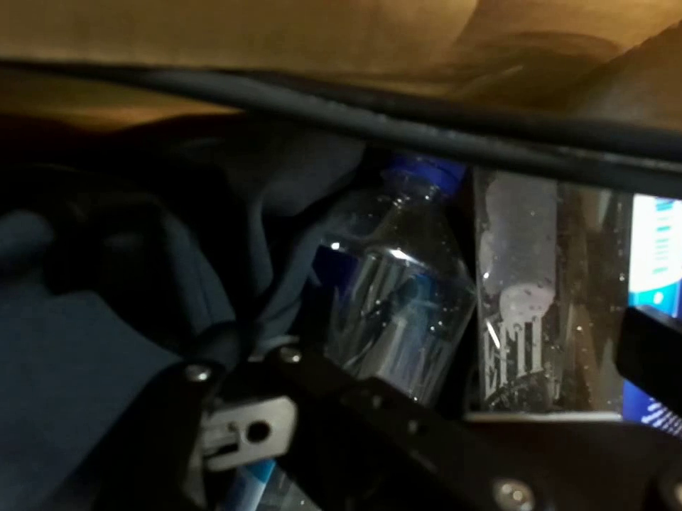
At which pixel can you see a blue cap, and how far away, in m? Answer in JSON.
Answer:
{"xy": [428, 172], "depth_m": 0.178}

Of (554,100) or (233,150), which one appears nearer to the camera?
(233,150)

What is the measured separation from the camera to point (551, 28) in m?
0.136

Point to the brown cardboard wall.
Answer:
(249, 36)

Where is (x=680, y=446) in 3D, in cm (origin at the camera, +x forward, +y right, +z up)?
(8.3, 5.7, -3.2)

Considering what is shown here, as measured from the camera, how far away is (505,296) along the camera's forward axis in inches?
6.63

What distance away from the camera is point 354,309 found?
15.6cm

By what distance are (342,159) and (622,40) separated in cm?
9.6

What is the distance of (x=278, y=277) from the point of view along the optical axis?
0.148 metres

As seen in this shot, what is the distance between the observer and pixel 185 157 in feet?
0.469

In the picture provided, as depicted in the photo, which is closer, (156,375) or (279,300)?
(156,375)

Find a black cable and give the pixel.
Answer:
[355,121]

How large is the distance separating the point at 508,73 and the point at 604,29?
0.029 m

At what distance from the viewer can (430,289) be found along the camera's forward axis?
16.6cm

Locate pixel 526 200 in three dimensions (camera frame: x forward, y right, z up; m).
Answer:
(0.161, 0.059, 0.017)

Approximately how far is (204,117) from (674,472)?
13.3 cm

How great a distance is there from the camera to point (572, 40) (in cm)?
14.7

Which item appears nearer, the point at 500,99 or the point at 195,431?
the point at 195,431

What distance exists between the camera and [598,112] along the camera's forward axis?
18.4 cm

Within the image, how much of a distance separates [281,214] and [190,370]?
5.8 centimetres
